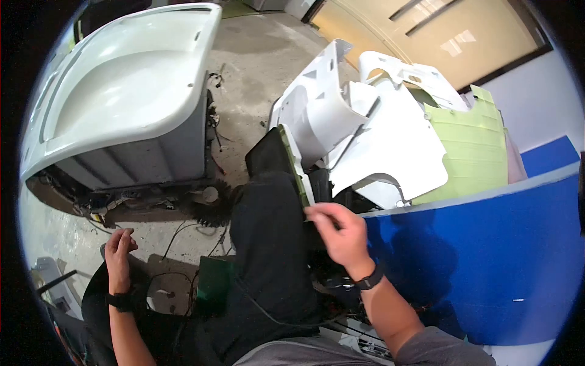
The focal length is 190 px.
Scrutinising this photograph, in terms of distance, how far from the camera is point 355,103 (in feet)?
1.86

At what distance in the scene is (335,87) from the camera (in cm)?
46.3

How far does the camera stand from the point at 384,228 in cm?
52.0

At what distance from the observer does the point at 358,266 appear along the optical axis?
279 mm

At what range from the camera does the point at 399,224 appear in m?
0.47

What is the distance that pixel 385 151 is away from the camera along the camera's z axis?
1.556 ft

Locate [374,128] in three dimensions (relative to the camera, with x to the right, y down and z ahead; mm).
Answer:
(206, -193, 518)

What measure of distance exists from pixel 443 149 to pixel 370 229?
1.106 feet

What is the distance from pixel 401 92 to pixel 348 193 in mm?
377

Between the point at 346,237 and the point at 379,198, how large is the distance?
0.39 m

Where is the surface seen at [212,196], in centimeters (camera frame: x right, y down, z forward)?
(-33.7, 1.4, 61.9)

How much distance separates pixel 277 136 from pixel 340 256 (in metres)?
0.49

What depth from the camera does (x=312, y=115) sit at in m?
0.55

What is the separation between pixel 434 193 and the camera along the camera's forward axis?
17.87 inches

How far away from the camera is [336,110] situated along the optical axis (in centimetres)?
46.8

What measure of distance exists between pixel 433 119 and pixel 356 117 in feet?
0.72

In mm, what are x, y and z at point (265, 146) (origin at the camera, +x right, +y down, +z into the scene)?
(-150, -172, 680)
